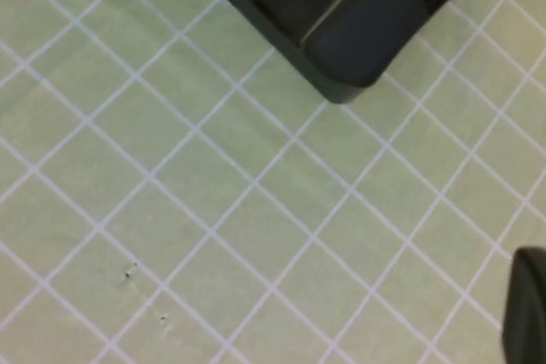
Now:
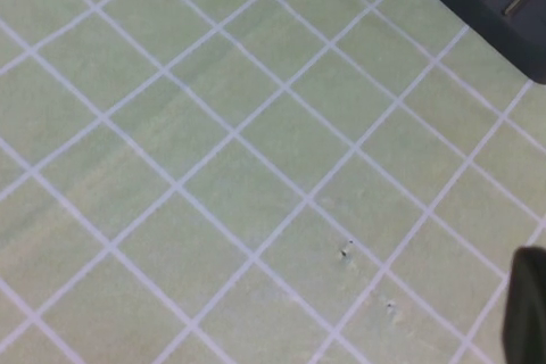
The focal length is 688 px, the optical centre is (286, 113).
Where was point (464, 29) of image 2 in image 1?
[270, 51]
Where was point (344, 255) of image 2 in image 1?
[127, 276]
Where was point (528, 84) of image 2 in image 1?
[323, 105]
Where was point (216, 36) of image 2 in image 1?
[22, 74]
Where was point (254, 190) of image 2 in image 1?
[48, 222]
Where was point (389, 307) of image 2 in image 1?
[162, 320]
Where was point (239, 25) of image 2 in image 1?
[46, 61]
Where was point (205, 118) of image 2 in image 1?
[6, 157]
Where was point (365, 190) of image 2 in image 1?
[154, 216]
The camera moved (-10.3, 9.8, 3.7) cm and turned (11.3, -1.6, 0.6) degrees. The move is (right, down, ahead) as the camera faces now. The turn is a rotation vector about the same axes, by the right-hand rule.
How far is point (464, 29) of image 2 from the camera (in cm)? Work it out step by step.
In image 1: (270, 51)
Lens distortion: small
Corrected for the turn = (270, 51) rotated by (-11.3, 1.6, -0.6) degrees = (289, 187)
Parallax in x = 289 − 464 = -175 px
Pixels from centre = 289 − 286 = 3 px
Depth = (focal length × move right − pixels from centre × move ahead) / parallax = (688 × (-10.3) − 3 × 3.7) / (-175) = (-7086.4 − 11.1) / (-175) = -7097.5 / (-175) = 40.6 cm
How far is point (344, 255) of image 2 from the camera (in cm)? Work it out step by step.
In image 1: (127, 276)
Lens distortion: small
Corrected for the turn = (127, 276) rotated by (-11.3, 1.6, -0.6) degrees = (139, 429)
Parallax in x = 139 − 344 = -205 px
Pixels from centre = 139 − 286 = -147 px
Depth = (focal length × move right − pixels from centre × move ahead) / parallax = (688 × (-10.3) − (-147) × 3.7) / (-205) = (-7086.4 − (-543.9)) / (-205) = -6542.5 / (-205) = 31.9 cm
